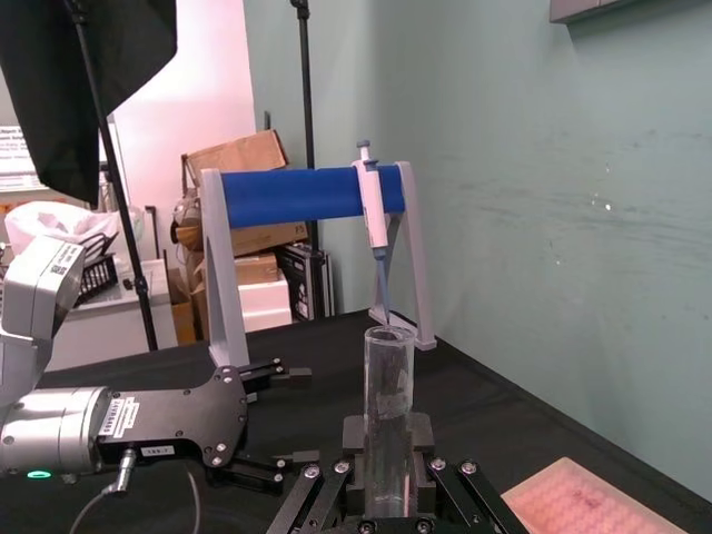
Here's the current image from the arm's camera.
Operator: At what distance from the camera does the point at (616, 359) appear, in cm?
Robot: 73.6 centimeters.
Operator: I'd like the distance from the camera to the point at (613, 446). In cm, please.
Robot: 44.1 centimeters.
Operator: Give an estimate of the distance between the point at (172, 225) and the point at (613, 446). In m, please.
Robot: 2.197 meters.
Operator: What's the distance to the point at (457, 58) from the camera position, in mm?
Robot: 958 millimeters.
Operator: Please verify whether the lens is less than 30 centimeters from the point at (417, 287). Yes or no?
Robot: No.
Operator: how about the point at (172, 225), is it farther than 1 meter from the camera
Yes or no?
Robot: Yes.
